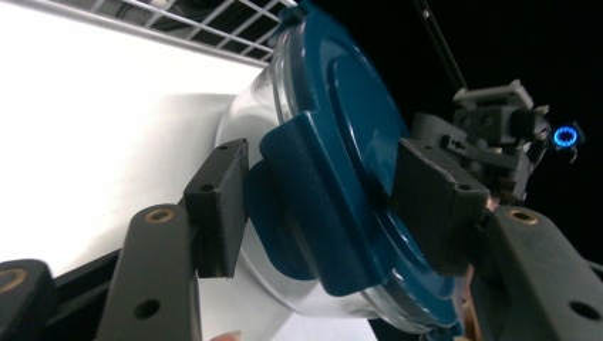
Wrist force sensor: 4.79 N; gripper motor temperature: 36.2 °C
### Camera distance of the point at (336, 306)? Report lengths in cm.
15.9 cm

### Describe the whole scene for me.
A black gripper is holding a clear container with a dark blue lid, tilted on its side above a white surface. A metal wire rack is visible at the top. The background on the right is dark, with another robotic device and a glowing blue ring in it.

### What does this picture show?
It shows a close-up view of a robot gripper with its black fingers around a blue-lidded clear container.

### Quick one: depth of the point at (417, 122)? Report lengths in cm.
18.0 cm

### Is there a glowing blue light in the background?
Yes, a ring of blue light is glowing on the right side.

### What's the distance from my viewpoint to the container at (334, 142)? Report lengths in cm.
10.3 cm

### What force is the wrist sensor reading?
The wrist force sensor reads 4.79 N.

